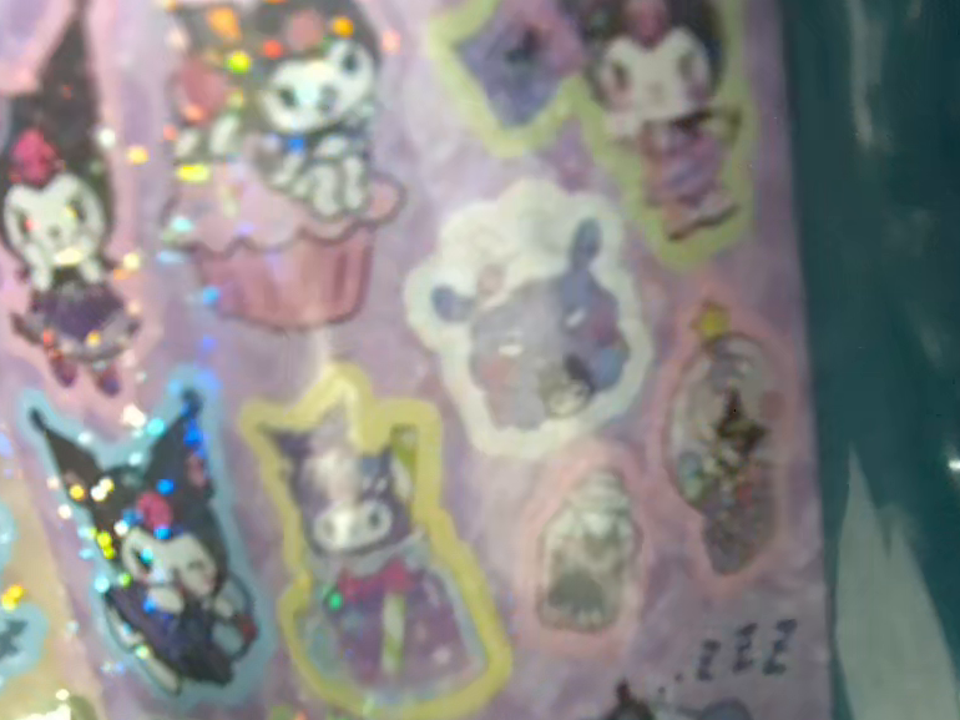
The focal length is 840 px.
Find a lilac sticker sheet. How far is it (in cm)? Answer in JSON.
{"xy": [352, 132], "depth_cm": 6.3}
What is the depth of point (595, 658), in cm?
7.4
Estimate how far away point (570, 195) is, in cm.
6.6
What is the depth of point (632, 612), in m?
0.074
